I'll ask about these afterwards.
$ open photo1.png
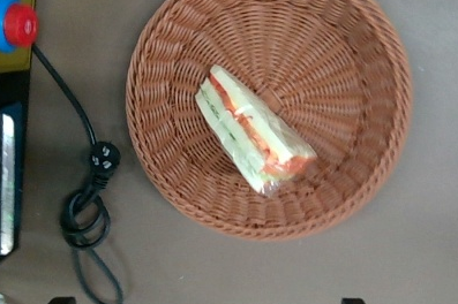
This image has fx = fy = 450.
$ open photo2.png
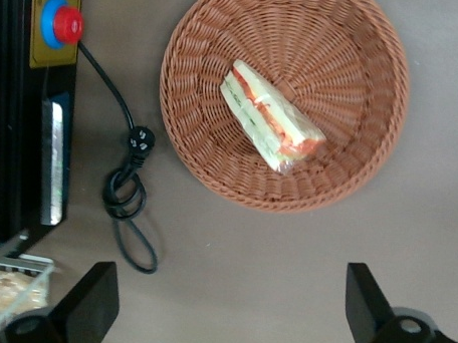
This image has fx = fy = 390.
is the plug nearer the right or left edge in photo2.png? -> left
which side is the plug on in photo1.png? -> left
